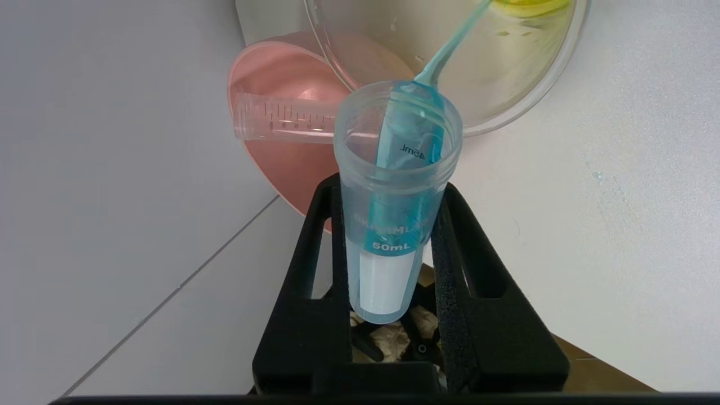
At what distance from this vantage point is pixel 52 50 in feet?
0.679

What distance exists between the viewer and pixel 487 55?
0.209 m

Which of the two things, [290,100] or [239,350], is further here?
[239,350]

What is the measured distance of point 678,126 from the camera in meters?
0.175

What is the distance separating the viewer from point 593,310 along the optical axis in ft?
0.946

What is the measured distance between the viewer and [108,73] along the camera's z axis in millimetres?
236

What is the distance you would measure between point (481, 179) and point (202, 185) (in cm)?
25.2

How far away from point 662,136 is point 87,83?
33.2cm

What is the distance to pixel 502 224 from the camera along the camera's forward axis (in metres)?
0.288

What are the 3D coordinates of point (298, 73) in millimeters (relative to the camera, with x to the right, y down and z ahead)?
(-40, -88, 253)

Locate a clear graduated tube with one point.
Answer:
(281, 117)

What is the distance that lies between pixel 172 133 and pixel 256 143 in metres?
0.078

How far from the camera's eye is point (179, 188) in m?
0.324

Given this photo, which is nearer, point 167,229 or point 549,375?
point 549,375

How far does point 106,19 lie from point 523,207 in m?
0.303

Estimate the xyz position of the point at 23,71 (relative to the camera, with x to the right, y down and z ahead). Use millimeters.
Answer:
(-185, -71, 201)

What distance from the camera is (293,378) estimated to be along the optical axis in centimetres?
6.5

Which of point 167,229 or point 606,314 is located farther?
point 167,229
